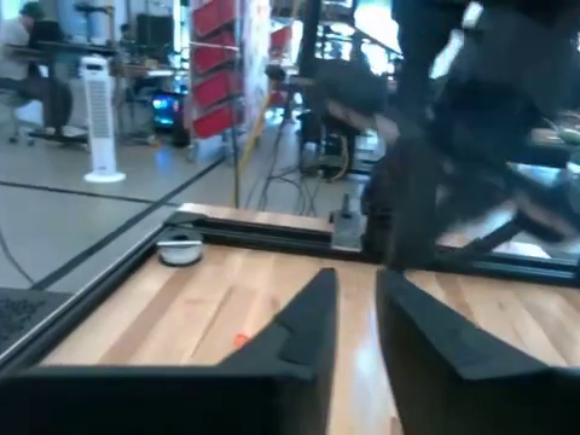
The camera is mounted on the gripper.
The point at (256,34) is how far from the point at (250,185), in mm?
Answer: 1607 millimetres
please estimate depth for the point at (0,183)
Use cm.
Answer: 319.0 centimetres
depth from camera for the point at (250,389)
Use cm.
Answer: 3.5 centimetres
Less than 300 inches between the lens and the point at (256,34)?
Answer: yes
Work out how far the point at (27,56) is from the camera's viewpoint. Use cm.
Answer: 381.4 centimetres
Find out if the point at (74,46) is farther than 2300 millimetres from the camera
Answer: yes
